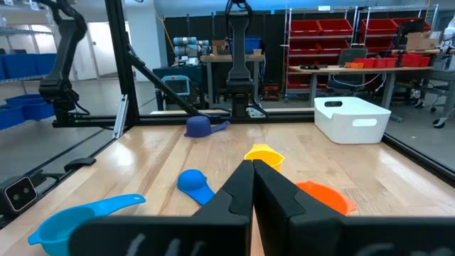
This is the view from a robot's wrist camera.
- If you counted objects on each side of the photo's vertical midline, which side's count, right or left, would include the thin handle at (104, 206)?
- left
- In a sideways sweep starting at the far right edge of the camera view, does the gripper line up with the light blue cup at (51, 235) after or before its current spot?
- after
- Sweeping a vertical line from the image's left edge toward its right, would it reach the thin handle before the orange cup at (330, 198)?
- yes
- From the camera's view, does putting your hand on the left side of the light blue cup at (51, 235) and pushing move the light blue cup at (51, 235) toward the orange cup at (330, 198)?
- yes
